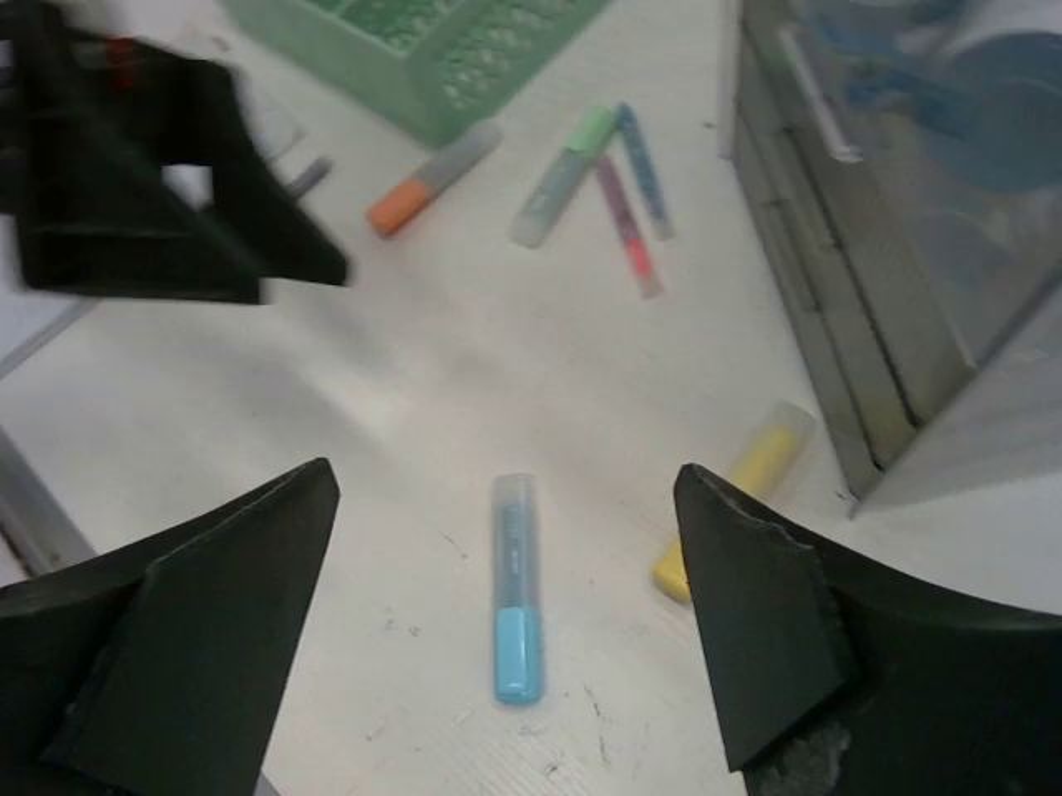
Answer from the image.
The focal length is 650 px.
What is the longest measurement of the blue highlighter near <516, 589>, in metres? 0.118 metres.
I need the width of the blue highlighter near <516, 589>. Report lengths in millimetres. 24 millimetres.
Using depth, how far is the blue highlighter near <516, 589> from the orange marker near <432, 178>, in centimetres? 29.9 centimetres.
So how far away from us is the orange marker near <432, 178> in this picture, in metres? 0.469 metres.
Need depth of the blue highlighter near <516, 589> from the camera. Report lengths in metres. 0.336 metres.
